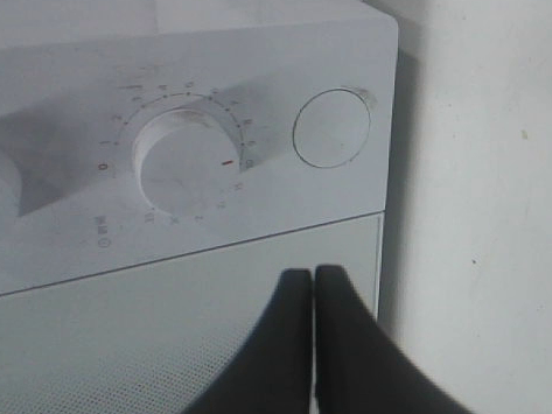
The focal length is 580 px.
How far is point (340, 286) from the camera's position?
10.9 centimetres

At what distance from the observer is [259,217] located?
24.8cm

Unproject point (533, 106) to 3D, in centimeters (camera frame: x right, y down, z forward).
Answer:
(8.4, -3.2, 18.4)

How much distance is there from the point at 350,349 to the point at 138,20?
0.544 ft

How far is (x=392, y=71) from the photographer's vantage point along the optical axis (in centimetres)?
23.4

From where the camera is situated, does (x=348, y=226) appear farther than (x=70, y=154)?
Yes

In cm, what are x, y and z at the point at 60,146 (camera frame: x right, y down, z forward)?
(-7.5, -2.1, 20.7)

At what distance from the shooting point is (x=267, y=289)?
271 millimetres

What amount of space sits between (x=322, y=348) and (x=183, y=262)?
15.8cm

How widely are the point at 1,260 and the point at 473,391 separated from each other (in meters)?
0.187

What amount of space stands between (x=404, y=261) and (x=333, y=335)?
0.194 metres

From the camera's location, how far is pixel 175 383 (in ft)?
0.923

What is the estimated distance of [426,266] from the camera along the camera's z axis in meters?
0.260

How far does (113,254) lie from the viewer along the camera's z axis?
0.773 feet

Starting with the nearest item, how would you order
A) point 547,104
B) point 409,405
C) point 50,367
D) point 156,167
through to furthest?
point 409,405 < point 547,104 < point 156,167 < point 50,367

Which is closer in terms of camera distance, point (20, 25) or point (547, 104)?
point (547, 104)

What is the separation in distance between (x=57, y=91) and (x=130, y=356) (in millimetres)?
124

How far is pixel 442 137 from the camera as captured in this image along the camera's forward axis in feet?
0.778

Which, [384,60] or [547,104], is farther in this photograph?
[384,60]

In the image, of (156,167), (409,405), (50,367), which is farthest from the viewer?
(50,367)

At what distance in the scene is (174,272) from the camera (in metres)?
0.249

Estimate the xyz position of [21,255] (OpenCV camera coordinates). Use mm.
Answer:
(-93, 18, 223)

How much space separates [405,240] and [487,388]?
0.242 feet
